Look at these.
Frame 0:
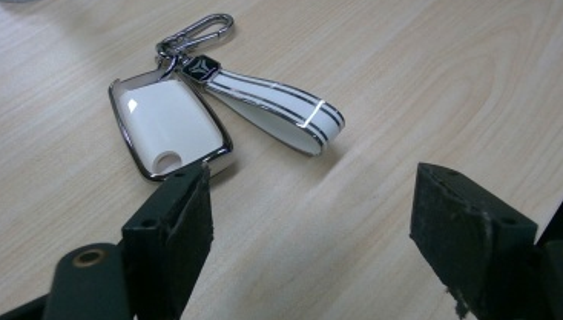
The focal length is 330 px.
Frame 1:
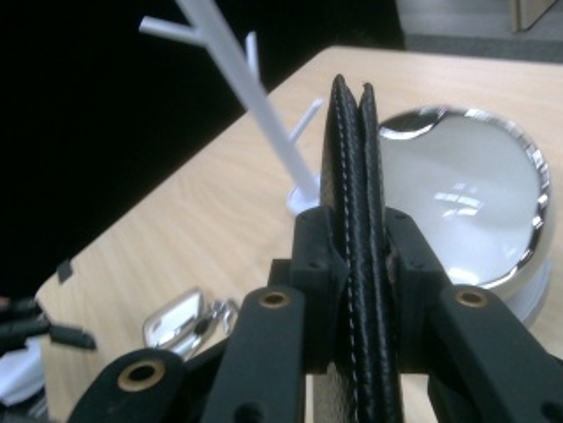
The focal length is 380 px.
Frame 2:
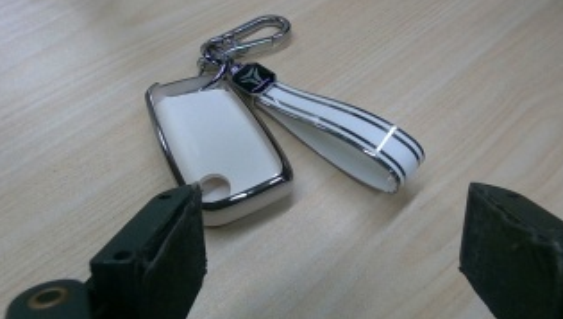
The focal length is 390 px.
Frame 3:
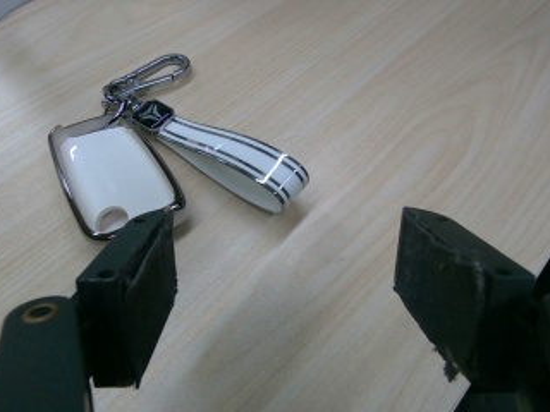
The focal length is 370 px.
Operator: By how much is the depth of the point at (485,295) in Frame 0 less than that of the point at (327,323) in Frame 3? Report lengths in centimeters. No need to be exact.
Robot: 7 cm
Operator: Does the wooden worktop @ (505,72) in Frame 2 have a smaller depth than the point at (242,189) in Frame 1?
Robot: yep
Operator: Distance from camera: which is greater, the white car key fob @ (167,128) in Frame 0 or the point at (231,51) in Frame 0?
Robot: the point at (231,51) in Frame 0
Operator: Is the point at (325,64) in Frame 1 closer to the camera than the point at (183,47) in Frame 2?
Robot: nope
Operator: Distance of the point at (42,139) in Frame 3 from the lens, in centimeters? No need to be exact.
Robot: around 17 cm
